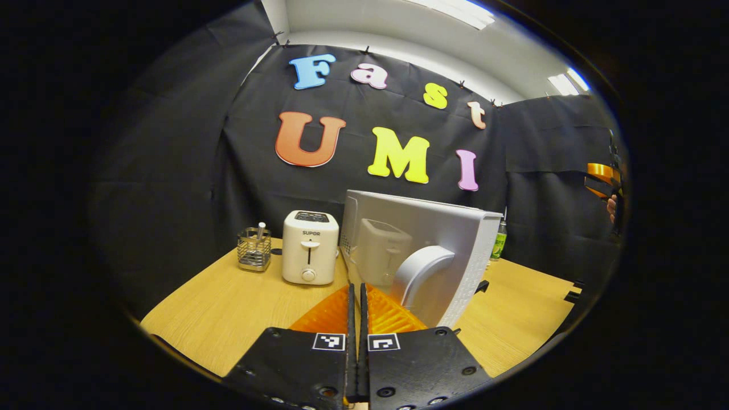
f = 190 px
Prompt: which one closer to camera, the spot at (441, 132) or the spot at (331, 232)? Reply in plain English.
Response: Pretty sure it's the spot at (331, 232).

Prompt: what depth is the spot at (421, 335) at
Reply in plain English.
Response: Estimated at 6 centimetres.

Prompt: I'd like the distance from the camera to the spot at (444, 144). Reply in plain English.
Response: Maybe 91 centimetres.

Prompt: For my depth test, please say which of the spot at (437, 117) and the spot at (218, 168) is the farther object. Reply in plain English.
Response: The spot at (437, 117) sits farther back.

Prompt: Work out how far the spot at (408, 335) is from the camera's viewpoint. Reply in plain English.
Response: The camera is 6 centimetres from the spot at (408, 335).

